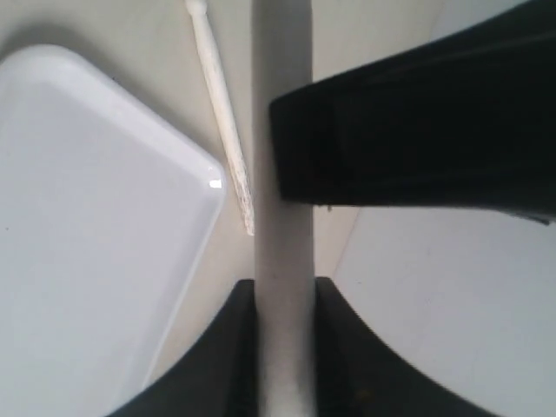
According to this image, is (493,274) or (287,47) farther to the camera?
(493,274)

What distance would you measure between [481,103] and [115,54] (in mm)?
236

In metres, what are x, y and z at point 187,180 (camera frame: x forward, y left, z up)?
(0.331, 0.069, 0.009)

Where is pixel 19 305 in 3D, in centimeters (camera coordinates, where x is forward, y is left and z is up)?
(23.7, 14.1, -6.2)

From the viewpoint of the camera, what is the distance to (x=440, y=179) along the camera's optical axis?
68 mm

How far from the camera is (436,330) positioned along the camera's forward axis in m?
0.61

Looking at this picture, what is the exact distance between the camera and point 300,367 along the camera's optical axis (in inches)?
3.60

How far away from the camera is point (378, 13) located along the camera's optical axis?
1.912ft

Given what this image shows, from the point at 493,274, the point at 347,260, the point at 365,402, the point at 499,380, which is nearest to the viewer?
the point at 365,402

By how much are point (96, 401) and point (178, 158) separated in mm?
182

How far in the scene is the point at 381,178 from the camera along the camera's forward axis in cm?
7.1

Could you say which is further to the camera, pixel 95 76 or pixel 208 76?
pixel 208 76

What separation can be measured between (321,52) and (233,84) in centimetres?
15.8

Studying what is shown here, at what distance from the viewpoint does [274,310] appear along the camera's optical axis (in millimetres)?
91

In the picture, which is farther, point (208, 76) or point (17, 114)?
point (208, 76)

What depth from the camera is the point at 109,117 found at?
0.26 metres

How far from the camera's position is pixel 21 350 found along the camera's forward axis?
0.24 metres

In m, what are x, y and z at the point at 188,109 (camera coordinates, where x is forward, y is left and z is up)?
(0.314, 0.065, 0.061)

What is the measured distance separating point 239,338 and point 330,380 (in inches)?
0.75

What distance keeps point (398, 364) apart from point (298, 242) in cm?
3.0

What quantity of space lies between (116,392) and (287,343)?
283 mm

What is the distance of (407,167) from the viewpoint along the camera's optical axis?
6.9 cm

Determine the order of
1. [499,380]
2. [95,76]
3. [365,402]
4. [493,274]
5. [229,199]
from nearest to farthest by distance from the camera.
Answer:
[365,402], [95,76], [229,199], [499,380], [493,274]
